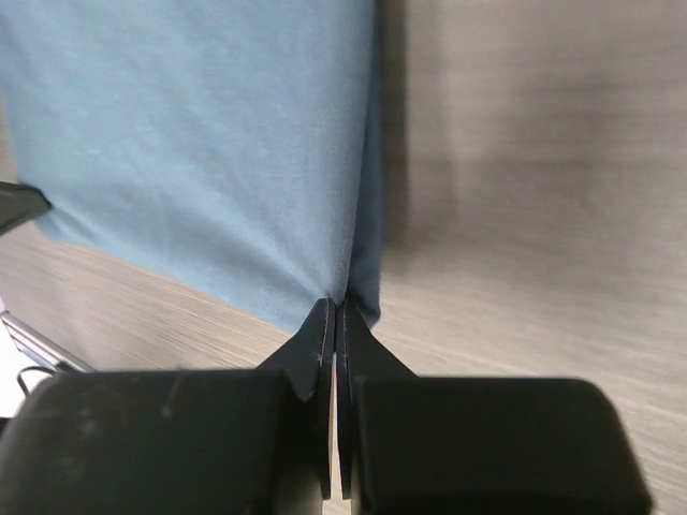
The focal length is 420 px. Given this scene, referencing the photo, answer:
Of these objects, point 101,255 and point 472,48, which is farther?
point 101,255

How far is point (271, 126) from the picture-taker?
17.1cm

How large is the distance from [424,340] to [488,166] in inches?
3.24

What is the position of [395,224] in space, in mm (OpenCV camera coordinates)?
(20, -13, 166)

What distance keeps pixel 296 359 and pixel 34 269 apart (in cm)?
51.9

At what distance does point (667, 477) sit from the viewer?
0.146 m

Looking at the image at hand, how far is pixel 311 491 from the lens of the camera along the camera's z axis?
71mm

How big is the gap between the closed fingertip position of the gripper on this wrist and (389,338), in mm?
55

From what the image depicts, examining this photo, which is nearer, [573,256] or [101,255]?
[573,256]

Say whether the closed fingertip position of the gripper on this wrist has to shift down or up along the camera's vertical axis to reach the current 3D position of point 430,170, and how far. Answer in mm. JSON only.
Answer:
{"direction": "up", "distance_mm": 48}

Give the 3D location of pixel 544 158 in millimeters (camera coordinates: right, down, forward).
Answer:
(60, -30, 125)

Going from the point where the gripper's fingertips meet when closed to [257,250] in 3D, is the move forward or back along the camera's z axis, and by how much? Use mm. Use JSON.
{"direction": "forward", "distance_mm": 54}

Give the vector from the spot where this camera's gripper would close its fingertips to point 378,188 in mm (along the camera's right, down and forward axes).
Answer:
(15, -44, 9)

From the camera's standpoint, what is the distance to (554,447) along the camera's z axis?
3.1 centimetres

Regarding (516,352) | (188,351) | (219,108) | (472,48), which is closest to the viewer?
(472,48)

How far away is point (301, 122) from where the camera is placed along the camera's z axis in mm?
162

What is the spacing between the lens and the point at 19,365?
729 millimetres

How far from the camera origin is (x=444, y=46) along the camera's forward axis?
127 millimetres

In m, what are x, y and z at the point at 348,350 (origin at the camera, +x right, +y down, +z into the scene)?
(0.001, 0.021, 0.095)

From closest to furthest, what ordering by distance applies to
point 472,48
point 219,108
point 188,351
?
point 472,48 < point 219,108 < point 188,351

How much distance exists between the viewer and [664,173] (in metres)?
0.110

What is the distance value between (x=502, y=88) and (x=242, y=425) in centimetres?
12.3

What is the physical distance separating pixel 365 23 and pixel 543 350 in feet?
0.422

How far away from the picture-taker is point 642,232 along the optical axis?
11.8 cm

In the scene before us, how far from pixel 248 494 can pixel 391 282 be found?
0.498 feet

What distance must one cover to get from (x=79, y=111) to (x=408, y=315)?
22.2cm

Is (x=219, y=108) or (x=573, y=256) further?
(x=219, y=108)
